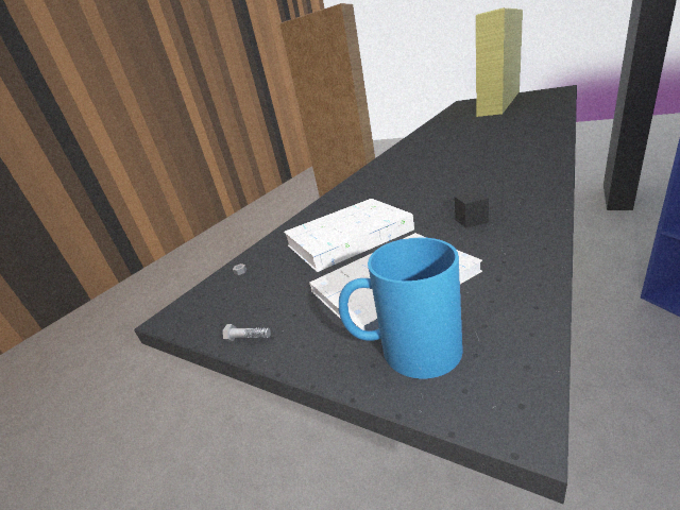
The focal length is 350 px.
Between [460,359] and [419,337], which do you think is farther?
[460,359]

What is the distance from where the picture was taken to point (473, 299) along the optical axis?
428mm

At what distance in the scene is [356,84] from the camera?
219.6 cm

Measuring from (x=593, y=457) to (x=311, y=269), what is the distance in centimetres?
97.2

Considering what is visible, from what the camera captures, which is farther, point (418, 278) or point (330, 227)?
point (330, 227)

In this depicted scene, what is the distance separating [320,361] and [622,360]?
1287 millimetres

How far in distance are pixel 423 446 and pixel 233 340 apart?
257 millimetres

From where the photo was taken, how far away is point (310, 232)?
0.627 meters

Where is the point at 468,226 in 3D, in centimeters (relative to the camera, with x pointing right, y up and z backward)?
(21.3, 4.7, -59.1)

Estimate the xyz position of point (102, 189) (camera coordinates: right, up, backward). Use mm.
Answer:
(-1603, 441, -2393)

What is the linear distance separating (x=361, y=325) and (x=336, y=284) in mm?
99

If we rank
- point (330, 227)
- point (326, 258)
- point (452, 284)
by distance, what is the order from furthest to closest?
1. point (330, 227)
2. point (326, 258)
3. point (452, 284)

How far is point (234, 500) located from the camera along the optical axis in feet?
3.393

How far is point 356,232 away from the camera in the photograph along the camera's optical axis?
0.590 m

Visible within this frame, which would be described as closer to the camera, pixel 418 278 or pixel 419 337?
pixel 419 337

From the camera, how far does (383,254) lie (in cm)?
35.4

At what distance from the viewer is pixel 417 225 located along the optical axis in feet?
2.087

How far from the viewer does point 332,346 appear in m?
0.402

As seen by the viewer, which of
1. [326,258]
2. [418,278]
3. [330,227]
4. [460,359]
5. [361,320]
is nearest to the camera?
[460,359]

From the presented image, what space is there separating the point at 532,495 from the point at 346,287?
945mm

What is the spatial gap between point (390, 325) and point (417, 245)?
0.284ft

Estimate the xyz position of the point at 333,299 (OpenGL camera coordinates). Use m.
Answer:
(-0.009, -0.056, -0.454)

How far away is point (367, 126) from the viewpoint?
2.360 metres
